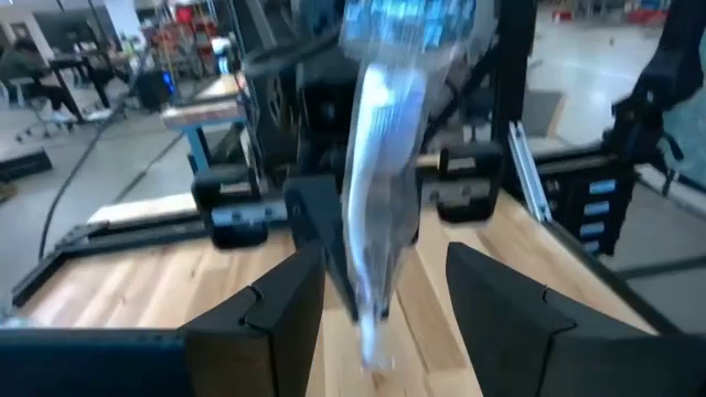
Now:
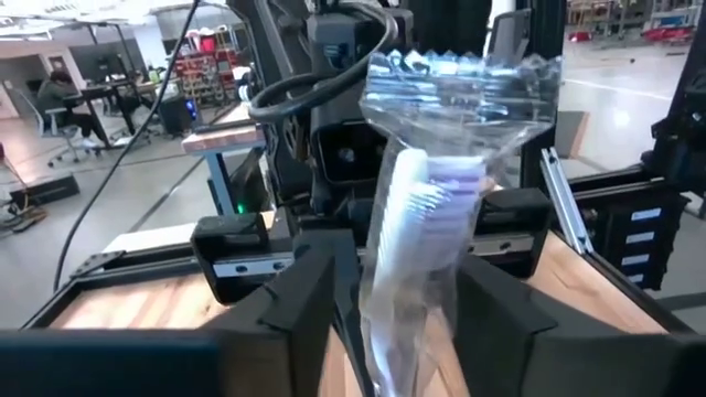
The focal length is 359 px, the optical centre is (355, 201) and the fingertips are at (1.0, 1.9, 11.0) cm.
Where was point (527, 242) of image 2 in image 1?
[484, 187]
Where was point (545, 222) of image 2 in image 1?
[499, 167]
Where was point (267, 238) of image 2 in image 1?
[258, 191]
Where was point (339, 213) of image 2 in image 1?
[322, 164]
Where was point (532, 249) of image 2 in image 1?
[489, 197]
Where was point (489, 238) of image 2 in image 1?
[452, 184]
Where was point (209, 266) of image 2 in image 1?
[207, 215]
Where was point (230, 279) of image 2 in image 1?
[226, 228]
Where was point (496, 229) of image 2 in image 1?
[459, 177]
